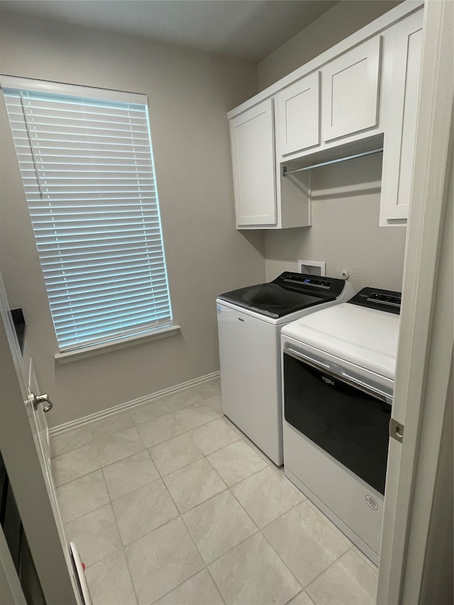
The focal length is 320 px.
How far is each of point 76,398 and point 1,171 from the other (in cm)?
154

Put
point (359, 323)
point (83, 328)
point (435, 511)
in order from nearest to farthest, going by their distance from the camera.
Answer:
point (435, 511) < point (359, 323) < point (83, 328)

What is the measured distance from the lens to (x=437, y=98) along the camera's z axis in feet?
1.78

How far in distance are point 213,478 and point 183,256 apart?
154 cm

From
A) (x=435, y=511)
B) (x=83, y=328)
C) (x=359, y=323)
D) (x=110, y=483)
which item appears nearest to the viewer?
(x=435, y=511)

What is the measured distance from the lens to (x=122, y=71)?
2.03 meters

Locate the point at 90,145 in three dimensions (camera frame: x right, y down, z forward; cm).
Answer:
(-88, -101, 204)

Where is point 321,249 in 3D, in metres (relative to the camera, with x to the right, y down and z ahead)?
(0.67, -0.37, 2.23)

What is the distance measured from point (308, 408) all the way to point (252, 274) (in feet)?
4.98

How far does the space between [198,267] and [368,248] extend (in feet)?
4.14

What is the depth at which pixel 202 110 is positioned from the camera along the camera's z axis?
91.4 inches

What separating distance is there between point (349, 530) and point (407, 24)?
2.15 meters

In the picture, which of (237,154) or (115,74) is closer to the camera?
(115,74)

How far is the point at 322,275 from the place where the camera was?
2262 mm

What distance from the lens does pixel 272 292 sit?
212 centimetres

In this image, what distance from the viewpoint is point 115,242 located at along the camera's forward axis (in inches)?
87.7

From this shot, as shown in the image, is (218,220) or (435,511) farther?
(218,220)

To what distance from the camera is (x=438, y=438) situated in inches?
25.5

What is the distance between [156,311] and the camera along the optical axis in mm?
2490

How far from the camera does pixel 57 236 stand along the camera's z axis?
2.04 metres

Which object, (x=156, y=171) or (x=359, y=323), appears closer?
(x=359, y=323)

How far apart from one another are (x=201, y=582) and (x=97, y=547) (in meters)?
0.53

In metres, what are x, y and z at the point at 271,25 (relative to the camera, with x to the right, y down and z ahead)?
(0.28, -1.72, 1.97)
